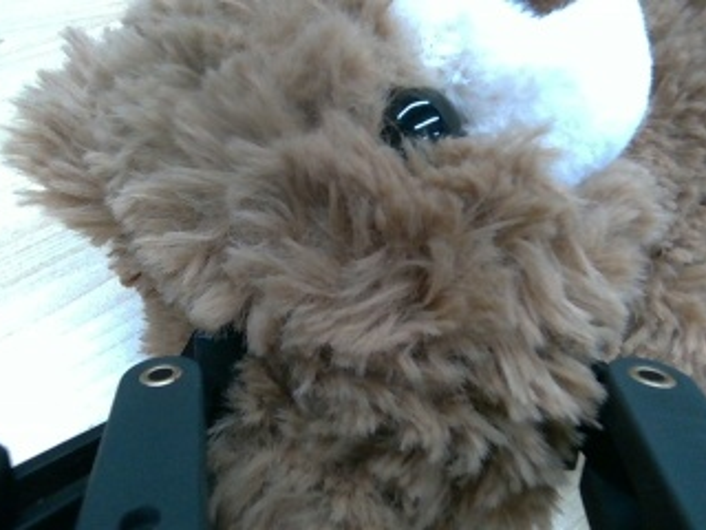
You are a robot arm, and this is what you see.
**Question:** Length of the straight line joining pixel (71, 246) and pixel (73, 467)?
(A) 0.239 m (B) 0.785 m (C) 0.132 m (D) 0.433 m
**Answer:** C

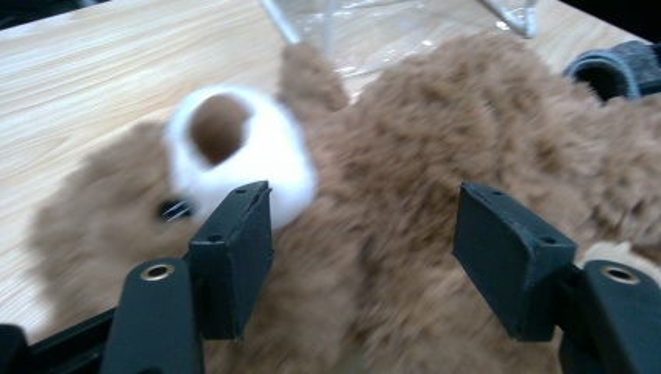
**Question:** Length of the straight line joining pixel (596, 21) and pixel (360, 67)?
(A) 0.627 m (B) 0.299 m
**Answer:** B

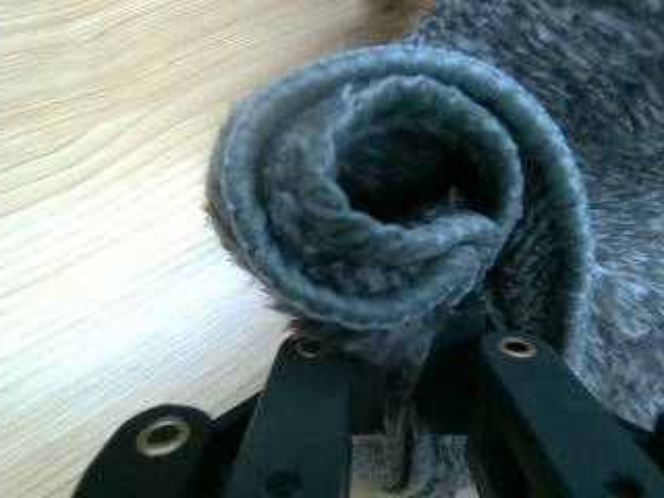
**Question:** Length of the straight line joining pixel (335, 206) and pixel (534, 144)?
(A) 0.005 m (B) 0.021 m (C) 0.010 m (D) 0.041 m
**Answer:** D

